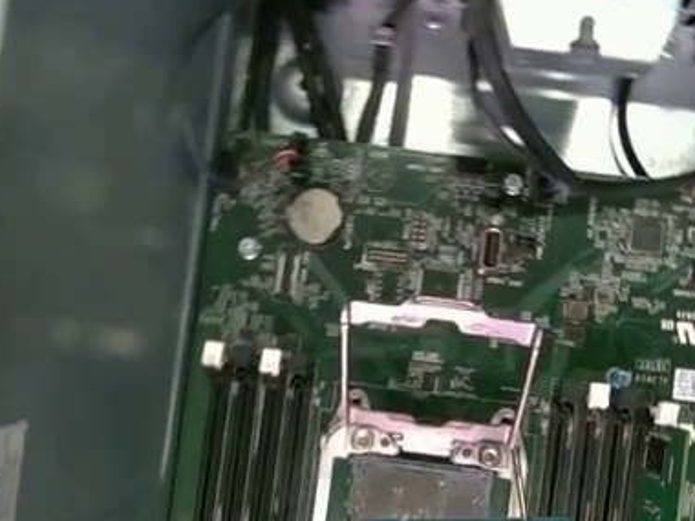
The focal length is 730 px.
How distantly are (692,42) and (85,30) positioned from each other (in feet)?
0.732

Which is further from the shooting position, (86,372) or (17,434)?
(86,372)

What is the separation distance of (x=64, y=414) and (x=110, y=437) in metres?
0.030

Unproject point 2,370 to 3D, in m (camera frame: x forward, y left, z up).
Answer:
(0.163, 0.074, -0.024)

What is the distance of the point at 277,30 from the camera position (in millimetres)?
301

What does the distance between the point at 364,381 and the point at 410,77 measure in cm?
12.1

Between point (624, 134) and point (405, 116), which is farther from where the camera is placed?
point (405, 116)

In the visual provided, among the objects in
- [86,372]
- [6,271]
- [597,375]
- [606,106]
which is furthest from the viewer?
[606,106]

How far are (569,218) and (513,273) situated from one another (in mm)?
29

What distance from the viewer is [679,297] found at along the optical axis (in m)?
0.257

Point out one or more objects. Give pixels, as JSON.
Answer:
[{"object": "cpu cover", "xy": [485, 324]}]

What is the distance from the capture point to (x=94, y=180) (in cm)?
19.5

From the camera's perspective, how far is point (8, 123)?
154 millimetres

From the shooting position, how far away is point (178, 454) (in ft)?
0.885

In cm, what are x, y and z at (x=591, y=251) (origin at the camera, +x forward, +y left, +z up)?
(26.3, -9.0, 0.4)

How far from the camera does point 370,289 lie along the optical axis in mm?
270

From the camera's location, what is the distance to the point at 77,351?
19.5 centimetres

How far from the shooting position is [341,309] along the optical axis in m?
0.270
